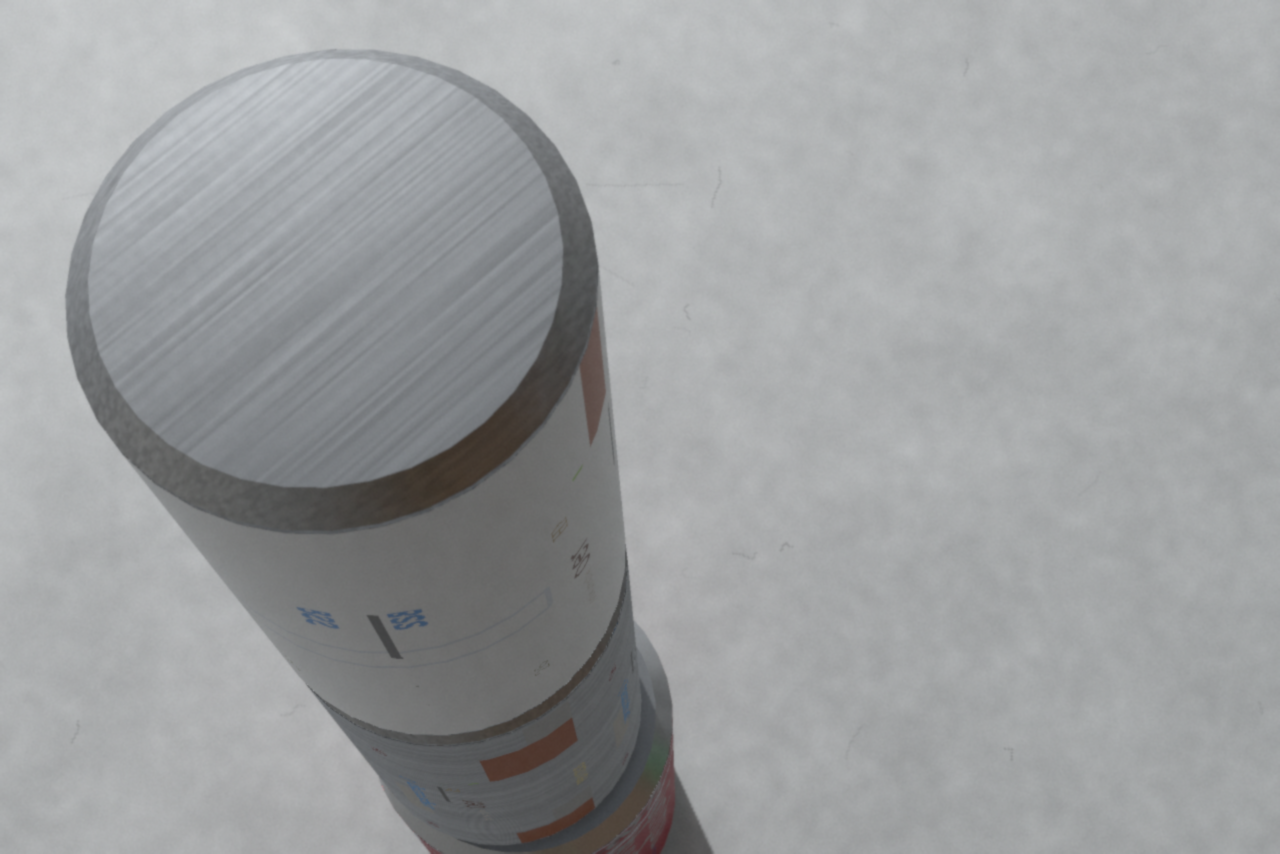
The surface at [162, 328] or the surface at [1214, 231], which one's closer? The surface at [162, 328] is closer to the camera.
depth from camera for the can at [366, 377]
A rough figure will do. Around 9 inches.
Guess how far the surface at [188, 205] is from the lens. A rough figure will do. Estimated at 9 inches.
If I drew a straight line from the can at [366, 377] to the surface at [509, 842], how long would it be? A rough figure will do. My estimate is 9 inches.
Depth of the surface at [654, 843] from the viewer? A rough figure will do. The depth is 20 inches.
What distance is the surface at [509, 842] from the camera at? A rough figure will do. Roughly 17 inches.
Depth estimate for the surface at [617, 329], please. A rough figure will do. 24 inches, roughly.
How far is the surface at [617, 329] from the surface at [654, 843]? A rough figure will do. approx 7 inches
